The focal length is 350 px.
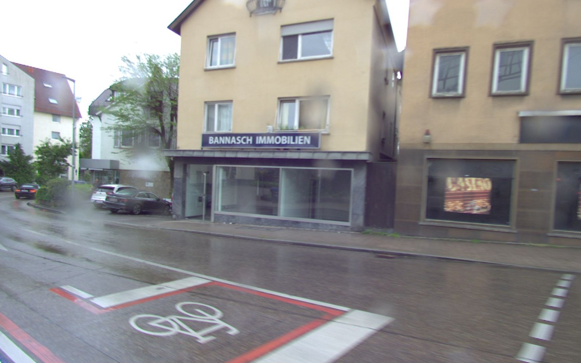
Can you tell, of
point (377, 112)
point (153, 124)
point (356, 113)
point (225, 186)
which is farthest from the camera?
point (153, 124)

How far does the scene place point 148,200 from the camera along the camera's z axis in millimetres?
21004

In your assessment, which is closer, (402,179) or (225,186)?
(402,179)

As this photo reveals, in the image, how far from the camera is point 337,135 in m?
13.1

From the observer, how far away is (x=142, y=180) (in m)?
26.5

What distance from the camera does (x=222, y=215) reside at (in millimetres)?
14801

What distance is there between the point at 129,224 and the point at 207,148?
4.74 meters

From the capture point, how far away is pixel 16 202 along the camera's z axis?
30.9 meters

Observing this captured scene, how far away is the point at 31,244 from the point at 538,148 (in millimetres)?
14929

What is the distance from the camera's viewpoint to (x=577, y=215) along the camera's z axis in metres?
10.5

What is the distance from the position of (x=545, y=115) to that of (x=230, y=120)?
36.4 feet

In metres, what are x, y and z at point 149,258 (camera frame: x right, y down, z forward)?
(-10.57, 5.58, 25.95)

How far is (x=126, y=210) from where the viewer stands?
19341 millimetres

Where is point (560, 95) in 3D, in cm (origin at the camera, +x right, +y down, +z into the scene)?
(781, -242, 1054)

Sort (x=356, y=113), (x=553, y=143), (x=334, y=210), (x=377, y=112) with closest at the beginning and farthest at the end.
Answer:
(x=553, y=143)
(x=356, y=113)
(x=377, y=112)
(x=334, y=210)

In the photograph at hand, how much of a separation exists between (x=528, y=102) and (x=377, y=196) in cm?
525

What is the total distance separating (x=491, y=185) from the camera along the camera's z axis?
11299 millimetres

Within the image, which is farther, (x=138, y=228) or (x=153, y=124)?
(x=153, y=124)

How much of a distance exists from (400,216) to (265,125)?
6.14m

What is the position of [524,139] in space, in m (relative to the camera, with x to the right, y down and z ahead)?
(6.98, -1.21, 10.77)

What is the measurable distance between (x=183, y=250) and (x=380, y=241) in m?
8.96

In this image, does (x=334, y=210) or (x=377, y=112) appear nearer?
(x=377, y=112)

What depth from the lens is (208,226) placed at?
46.5 feet
